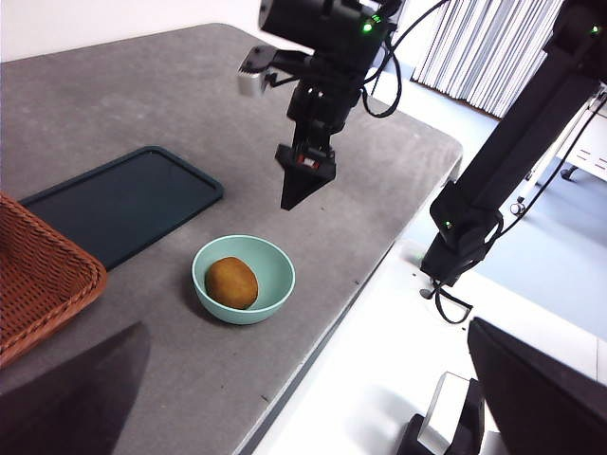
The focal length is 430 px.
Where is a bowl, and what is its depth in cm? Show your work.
Position in the image: (272, 267)
Endpoints: (193, 279), (294, 279)
Size in pixels = 294 - 193 = 101 px
Physical size ≈ 12.0 cm
Depth = focal length * physical size / size in pixels = 430 * 12.0 / 101 = 51.1 cm
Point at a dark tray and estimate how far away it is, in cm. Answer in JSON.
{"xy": [115, 209], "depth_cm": 59.8}
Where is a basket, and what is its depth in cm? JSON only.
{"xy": [51, 279], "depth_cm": 46.7}
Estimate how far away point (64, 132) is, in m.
0.698
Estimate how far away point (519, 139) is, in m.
0.489
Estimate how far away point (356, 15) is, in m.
0.394
